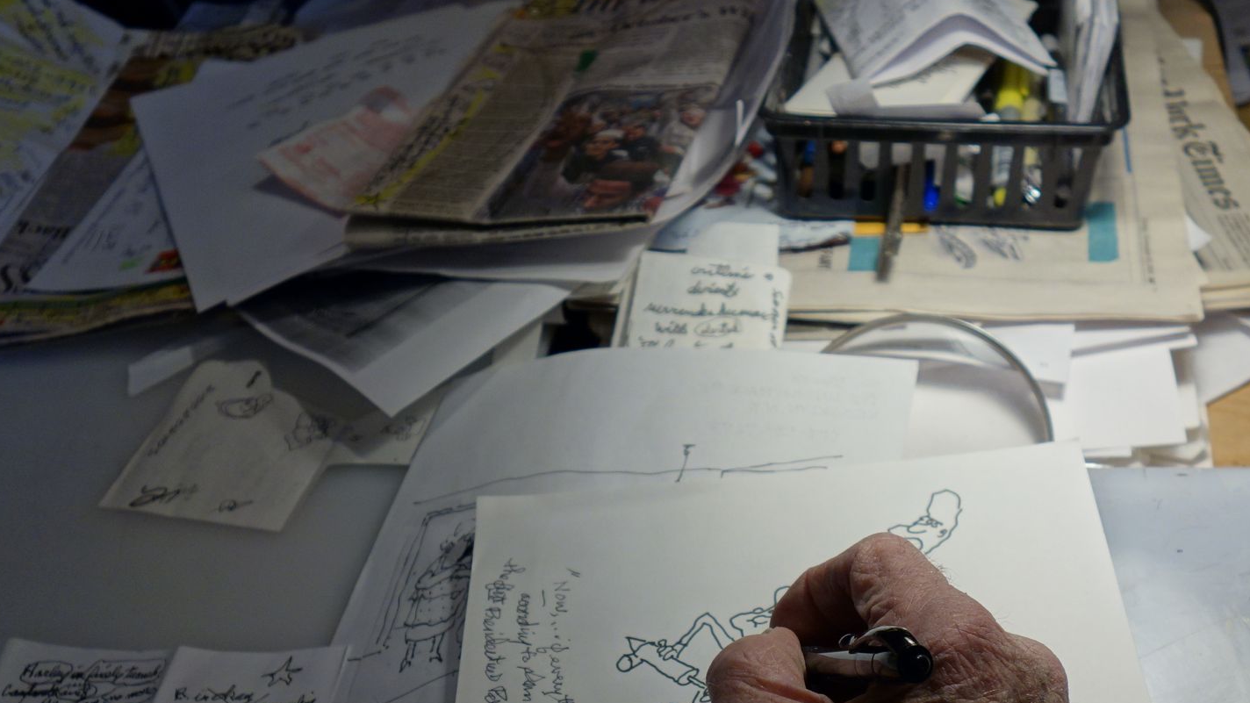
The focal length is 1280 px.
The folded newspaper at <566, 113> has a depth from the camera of 30.2 inches.
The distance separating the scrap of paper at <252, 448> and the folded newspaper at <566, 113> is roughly 11.0 inches.
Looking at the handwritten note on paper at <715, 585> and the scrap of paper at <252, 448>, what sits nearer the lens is the handwritten note on paper.
